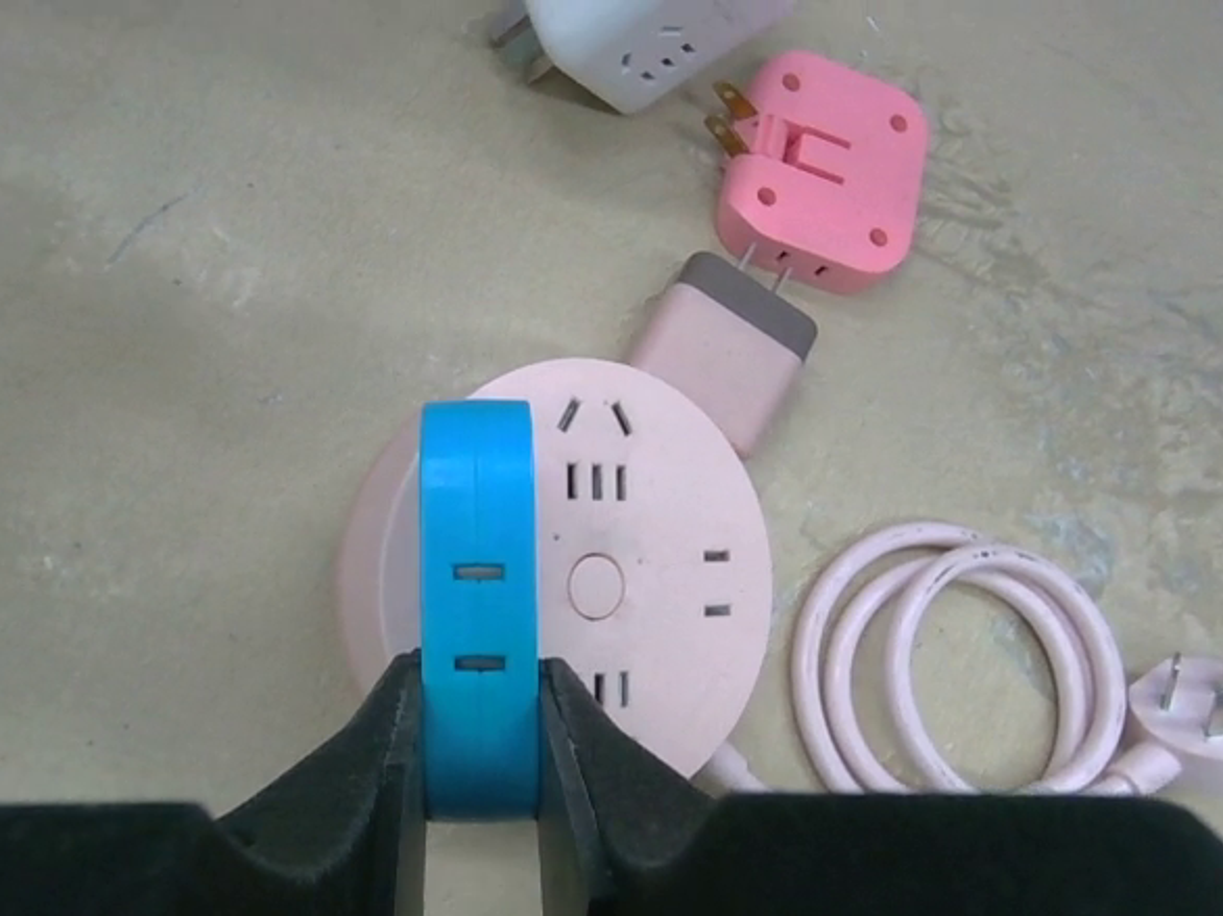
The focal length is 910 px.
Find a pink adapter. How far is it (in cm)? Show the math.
Location: (821, 134)
Edge pixels: (787, 271), (838, 64)
Size in the image = √((838 - 787)² + (271 - 64)²) = 213 px
Physical size ≈ 6.7 cm
Depth = focal length · physical size / size in the image = 910 · 6.7 / 213 = 28.6 cm
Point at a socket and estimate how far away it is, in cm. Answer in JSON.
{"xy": [654, 579], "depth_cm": 20.2}
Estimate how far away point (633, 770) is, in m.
0.092
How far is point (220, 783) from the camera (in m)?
0.219
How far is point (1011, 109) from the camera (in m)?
0.301
